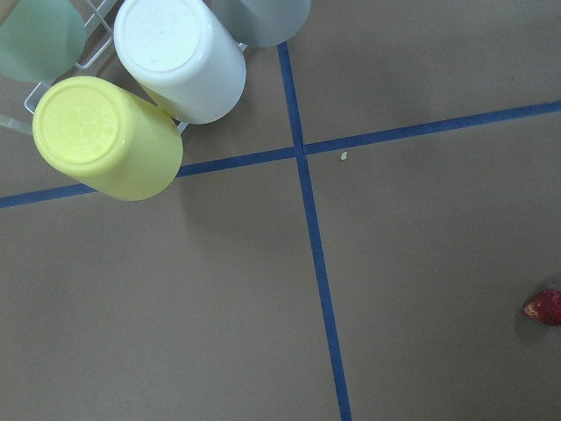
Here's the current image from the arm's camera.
What's the depth of point <278, 127> in this frame? -> 38.0cm
How far off is point <510, 369> from whoever took this picture? -> 36.8cm
Point <278, 127> and point <48, 400>: distance? -> 33.3cm
how far point <229, 143> from point <510, 369> -> 33.0cm
What is the Euclidean distance between point <337, 337> and point <314, 197>? -> 13.0cm
